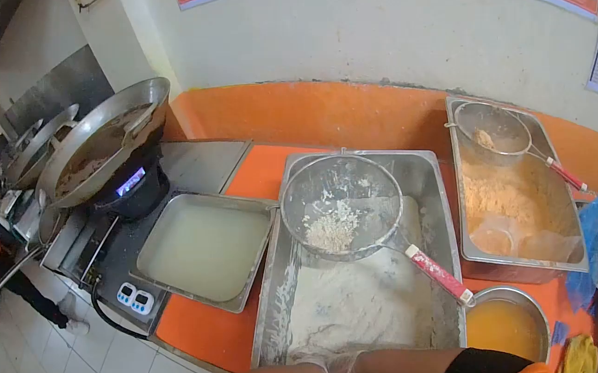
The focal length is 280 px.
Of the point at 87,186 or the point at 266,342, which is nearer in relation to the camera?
the point at 266,342

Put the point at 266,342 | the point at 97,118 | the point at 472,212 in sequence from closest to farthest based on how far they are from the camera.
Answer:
the point at 266,342
the point at 472,212
the point at 97,118

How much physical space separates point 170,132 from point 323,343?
3.380 feet

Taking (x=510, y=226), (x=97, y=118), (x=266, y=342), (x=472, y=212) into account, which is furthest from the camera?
(x=97, y=118)

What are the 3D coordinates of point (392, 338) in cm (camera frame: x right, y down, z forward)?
(18.1, 29.0, 46.8)

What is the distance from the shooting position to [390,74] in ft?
2.61

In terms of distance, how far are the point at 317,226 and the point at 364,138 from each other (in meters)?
0.55

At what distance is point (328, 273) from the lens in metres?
0.59

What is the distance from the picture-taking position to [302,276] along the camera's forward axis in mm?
591

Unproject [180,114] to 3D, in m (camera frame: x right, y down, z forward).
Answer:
(-0.537, -0.335, 1.182)

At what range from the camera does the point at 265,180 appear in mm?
832

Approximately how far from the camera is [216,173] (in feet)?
3.00

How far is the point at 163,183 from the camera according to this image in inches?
35.49

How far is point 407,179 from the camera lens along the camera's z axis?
0.64 m

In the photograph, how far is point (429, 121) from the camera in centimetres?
88.0

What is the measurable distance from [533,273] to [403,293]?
303 mm

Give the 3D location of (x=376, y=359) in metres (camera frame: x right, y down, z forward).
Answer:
(0.114, 0.250, 0.346)

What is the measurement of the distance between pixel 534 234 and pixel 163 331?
94.0 cm

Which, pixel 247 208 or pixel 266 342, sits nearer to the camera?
pixel 266 342

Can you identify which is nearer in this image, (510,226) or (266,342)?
(266,342)

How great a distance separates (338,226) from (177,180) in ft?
2.02

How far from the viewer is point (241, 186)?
826 millimetres

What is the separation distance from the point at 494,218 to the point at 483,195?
131mm
